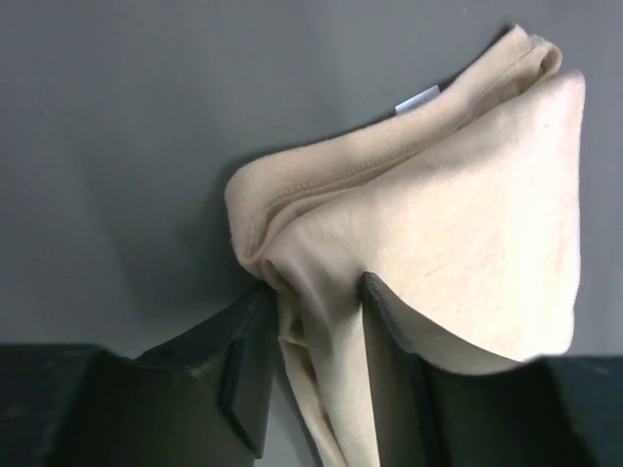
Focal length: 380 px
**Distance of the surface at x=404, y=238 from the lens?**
0.153 m

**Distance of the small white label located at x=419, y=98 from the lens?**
0.179 m

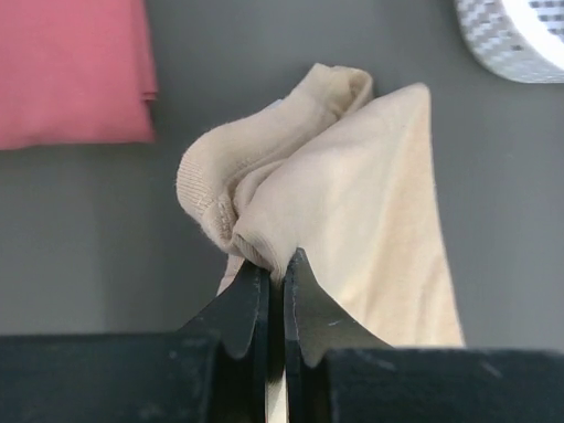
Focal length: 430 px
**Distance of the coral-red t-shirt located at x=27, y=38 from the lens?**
0.253 m

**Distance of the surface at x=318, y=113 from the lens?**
0.264 m

